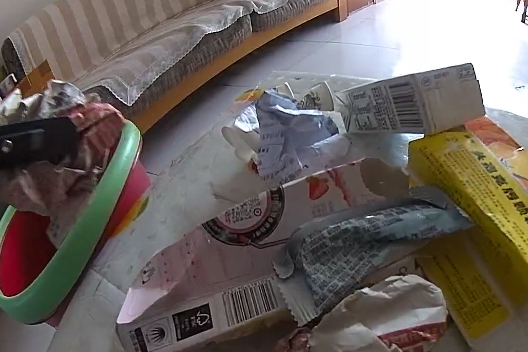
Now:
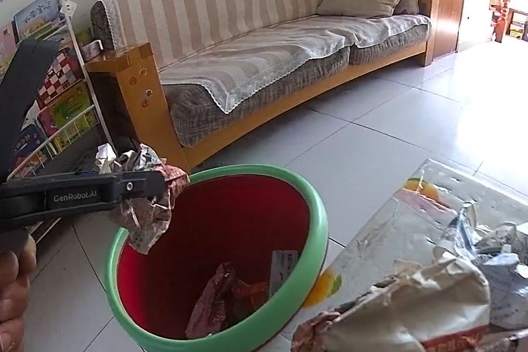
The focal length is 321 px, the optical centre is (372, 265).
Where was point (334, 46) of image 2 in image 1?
[231, 17]
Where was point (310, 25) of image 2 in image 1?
[211, 5]
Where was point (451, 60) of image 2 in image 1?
[370, 11]
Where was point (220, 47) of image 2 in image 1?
[126, 47]
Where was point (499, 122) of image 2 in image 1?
[419, 57]
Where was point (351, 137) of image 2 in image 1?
hidden
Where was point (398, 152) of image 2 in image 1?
hidden
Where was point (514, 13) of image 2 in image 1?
out of view
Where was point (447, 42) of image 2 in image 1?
out of view
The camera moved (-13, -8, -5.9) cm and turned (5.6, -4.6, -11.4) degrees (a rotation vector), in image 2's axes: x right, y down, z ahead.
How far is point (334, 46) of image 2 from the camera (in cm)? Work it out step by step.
Match in image 1: (231, 17)
Lens distortion: too large to triangulate
Estimated depth ≈ 108.9 cm
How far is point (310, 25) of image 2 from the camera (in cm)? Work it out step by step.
Match in image 1: (211, 5)
Lens distortion: too large to triangulate
Estimated depth ≈ 125.0 cm
